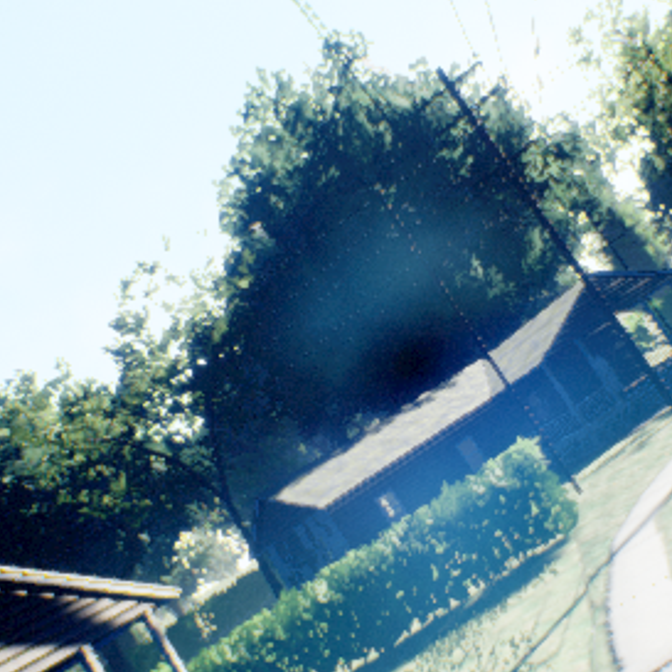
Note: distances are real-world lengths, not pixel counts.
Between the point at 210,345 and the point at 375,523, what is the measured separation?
2027 centimetres

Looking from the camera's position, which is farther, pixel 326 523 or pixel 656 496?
pixel 326 523

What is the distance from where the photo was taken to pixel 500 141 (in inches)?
2479

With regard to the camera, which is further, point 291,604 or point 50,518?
point 50,518

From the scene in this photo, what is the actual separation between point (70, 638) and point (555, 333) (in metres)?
24.2

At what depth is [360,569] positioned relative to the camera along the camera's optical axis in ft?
69.6

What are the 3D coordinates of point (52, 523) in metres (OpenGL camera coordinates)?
(-21.56, -14.71, -63.33)

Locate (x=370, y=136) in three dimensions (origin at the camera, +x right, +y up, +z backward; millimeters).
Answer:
(2588, 13178, -53115)

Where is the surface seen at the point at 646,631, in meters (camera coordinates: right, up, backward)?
(4.41, -4.19, -10.58)

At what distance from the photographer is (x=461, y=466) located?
36000 millimetres

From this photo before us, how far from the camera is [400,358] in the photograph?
49.7 meters

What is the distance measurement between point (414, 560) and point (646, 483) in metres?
6.41

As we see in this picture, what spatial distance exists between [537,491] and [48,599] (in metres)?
11.6

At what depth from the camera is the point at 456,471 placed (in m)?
35.8

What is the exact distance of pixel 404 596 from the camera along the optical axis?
20464mm

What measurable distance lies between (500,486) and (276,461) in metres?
59.8

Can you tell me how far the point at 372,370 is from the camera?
49.1m

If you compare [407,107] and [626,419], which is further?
[407,107]

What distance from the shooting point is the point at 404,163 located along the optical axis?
59772 millimetres

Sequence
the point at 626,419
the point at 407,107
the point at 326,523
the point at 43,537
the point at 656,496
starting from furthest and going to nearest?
the point at 43,537
the point at 407,107
the point at 626,419
the point at 326,523
the point at 656,496

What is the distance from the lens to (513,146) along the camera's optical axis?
208 ft

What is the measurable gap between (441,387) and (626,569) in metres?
28.7

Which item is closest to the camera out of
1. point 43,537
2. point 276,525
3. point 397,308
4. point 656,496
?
point 656,496
